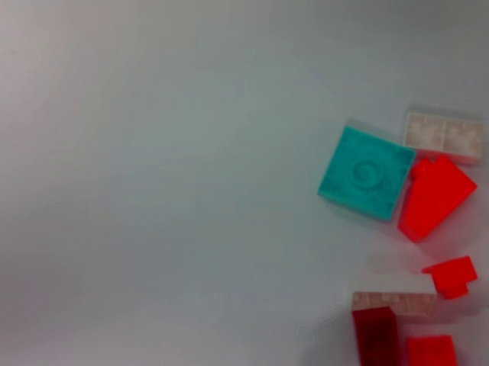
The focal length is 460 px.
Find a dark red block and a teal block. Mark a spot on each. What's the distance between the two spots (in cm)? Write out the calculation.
Dark red block: pixel (376, 324), depth ≈ 17.9 cm
Teal block: pixel (364, 179), depth ≈ 19.6 cm
Offset in the image plane ≈ 5.6 cm
Depth offset = 19.6 − 17.9 = 1.7 cm
Total distance = √(offset in the image plane² + depth offset²) = √(5.6² + 1.7²) = 5.9 cm
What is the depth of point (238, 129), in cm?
21.7
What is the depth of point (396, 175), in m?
0.195
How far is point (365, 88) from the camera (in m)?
0.215
